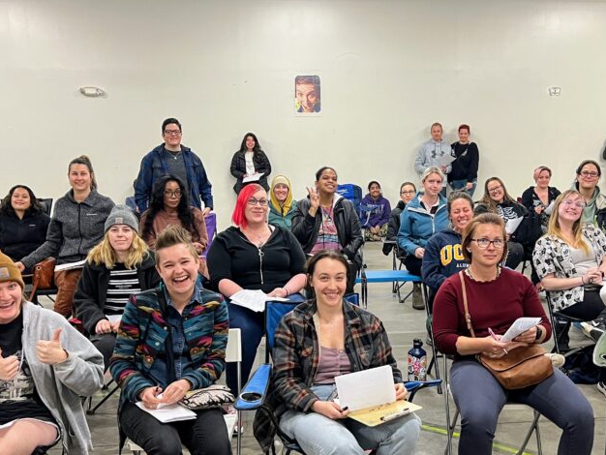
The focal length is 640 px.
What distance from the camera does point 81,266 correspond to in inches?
171

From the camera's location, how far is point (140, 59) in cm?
1052

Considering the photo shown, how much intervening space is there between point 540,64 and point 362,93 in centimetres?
315

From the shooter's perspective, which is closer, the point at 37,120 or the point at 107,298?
the point at 107,298

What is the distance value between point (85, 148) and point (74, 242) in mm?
6159

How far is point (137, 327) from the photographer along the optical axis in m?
2.65

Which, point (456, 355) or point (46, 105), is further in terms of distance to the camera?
point (46, 105)

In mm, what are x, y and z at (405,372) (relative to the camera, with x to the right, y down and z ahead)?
(759, 1074, 4623)

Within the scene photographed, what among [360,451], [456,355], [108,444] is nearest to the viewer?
[360,451]

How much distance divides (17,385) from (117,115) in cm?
853

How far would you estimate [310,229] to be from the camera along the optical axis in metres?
5.52

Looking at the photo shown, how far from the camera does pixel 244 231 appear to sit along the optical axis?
410cm

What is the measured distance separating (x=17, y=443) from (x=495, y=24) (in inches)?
404

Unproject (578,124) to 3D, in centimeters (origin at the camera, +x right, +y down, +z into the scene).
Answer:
(483, -181, 1087)

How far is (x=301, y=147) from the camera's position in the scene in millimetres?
10775

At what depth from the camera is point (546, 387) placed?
270 cm

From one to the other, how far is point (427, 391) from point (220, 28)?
7962 millimetres

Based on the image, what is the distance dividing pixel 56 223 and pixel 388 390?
3.33m

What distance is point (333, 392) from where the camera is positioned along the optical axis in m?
2.59

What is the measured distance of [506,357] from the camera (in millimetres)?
2753

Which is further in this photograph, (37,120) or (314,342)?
(37,120)

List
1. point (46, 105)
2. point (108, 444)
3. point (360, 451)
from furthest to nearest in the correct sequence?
point (46, 105) > point (108, 444) > point (360, 451)

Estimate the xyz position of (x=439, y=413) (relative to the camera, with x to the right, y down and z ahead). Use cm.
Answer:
(84, 115, 382)
